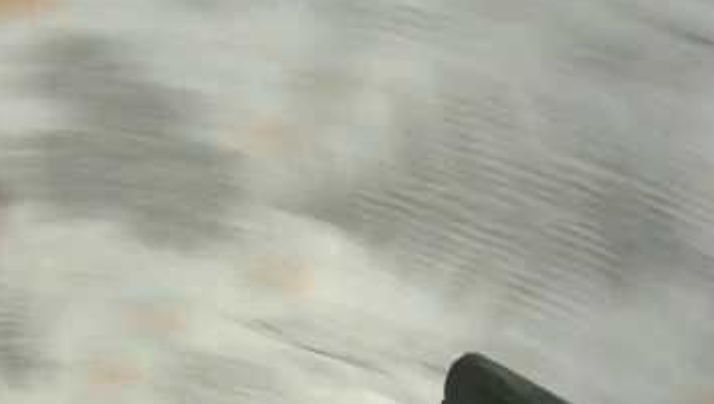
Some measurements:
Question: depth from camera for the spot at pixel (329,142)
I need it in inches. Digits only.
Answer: 14.3

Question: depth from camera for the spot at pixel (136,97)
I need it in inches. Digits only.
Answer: 14.7

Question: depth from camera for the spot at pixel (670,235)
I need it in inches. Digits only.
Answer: 13.5

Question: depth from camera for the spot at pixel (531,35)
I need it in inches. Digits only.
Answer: 13.7

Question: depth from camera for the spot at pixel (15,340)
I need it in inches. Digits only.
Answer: 15.3

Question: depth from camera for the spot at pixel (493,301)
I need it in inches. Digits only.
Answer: 13.9

